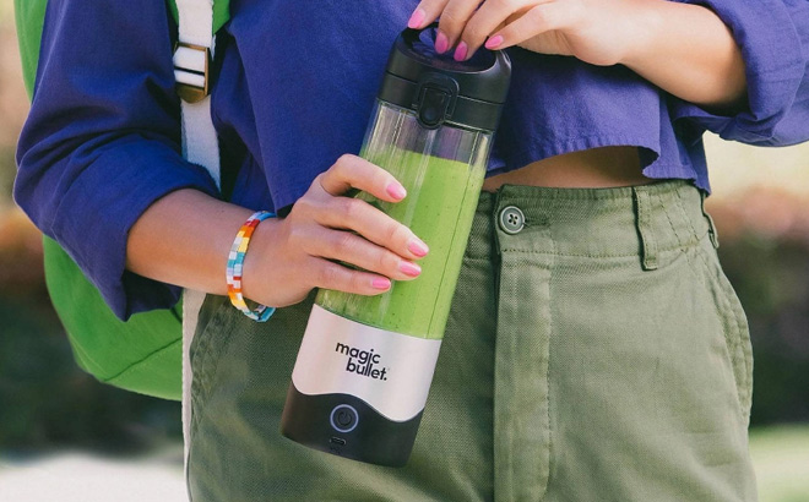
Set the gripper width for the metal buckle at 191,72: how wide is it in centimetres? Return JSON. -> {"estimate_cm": 2.3}
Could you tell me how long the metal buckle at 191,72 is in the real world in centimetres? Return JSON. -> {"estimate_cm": 3.9}
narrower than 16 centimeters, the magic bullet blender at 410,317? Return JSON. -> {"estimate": true}
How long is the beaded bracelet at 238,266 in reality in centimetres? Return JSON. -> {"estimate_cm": 6.2}
